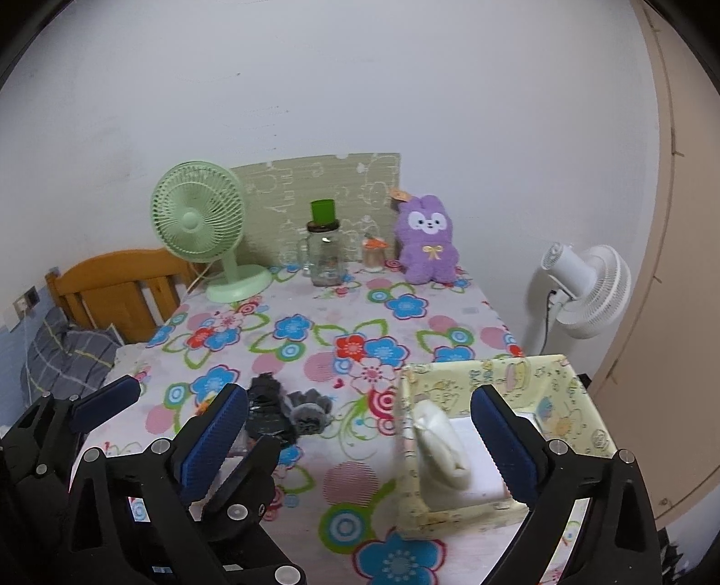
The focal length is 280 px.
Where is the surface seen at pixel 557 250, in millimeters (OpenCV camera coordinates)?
(520, -118, 602)

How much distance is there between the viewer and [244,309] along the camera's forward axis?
1.822ft

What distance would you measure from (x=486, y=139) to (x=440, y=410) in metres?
0.67

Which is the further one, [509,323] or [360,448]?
[509,323]

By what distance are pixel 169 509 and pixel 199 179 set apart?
0.52 metres

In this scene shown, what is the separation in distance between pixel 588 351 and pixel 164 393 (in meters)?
1.52

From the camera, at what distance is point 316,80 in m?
0.52

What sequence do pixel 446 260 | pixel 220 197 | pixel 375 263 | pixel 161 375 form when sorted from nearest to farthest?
1. pixel 161 375
2. pixel 220 197
3. pixel 446 260
4. pixel 375 263

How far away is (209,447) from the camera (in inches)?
2.82

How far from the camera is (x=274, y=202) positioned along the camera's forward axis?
2.195 feet

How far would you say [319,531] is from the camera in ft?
0.64

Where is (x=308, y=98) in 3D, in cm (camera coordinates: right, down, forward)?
(-12.1, -46.4, 54.2)

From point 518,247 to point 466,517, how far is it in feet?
2.56

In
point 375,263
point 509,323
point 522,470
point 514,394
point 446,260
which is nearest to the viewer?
point 522,470

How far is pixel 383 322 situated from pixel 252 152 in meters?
0.52

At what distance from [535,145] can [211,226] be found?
818 millimetres

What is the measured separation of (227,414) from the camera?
0.09 m

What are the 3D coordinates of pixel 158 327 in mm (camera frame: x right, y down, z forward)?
(-735, 115, 826)

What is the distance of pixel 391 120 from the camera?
22.76 inches

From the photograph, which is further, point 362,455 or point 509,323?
point 509,323

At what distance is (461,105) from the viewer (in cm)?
55.1

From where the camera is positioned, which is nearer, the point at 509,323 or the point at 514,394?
the point at 514,394

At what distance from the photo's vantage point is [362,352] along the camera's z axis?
1.404 ft
